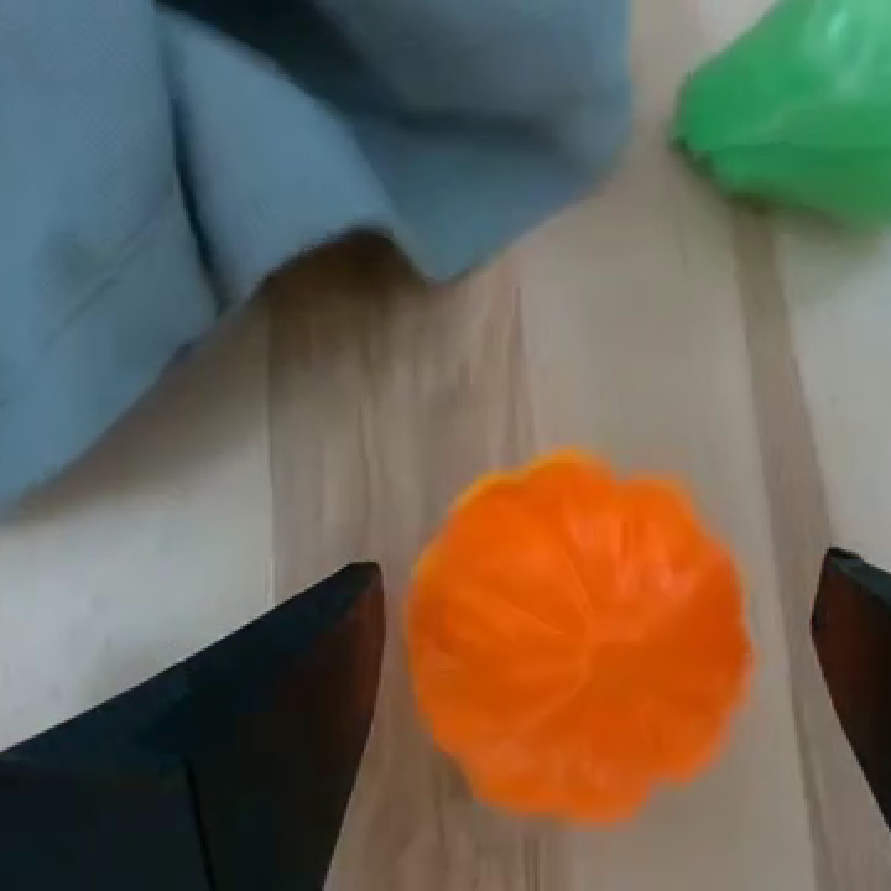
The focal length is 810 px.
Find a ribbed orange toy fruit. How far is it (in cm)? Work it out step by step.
Location: (580, 657)
Endpoints: (522, 474), (634, 810)
Apparent size = sqrt((634 - 522)^2 + (810 - 474)^2) = 354 px
Actual size ≈ 4.9 cm
Distance from the camera = focal length * actual size / apparent size = 810 * 4.9 / 354 = 11.2 cm
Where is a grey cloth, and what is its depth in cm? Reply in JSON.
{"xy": [30, 174], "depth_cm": 9.6}
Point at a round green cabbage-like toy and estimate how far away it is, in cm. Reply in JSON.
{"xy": [872, 112], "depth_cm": 12.8}
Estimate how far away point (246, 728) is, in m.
0.066
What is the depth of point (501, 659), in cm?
10.6
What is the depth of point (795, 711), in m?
0.143
